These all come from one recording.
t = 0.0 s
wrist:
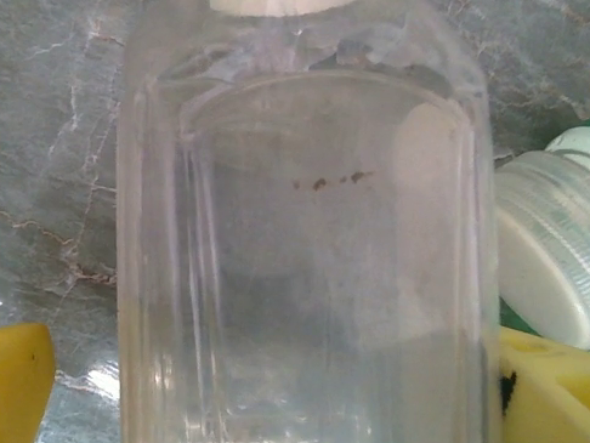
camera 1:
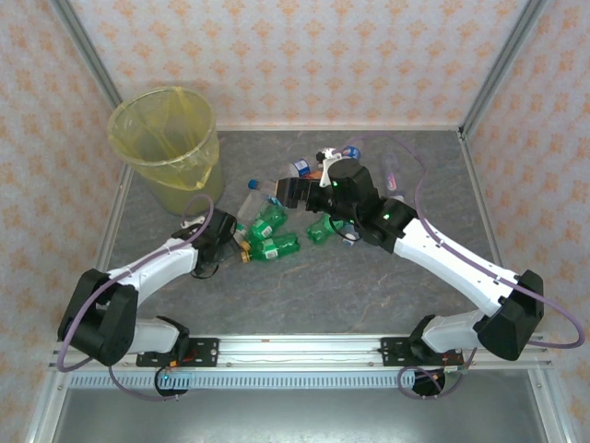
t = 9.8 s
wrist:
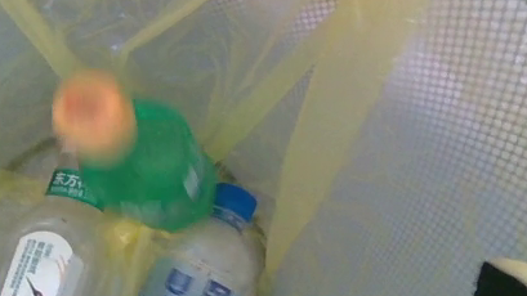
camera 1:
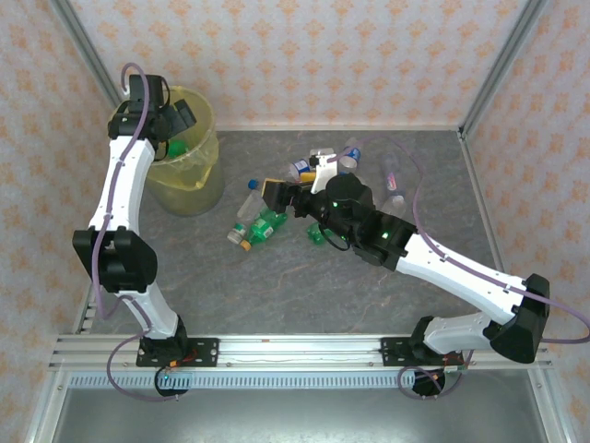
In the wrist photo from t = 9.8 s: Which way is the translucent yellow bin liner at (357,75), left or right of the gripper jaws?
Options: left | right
right
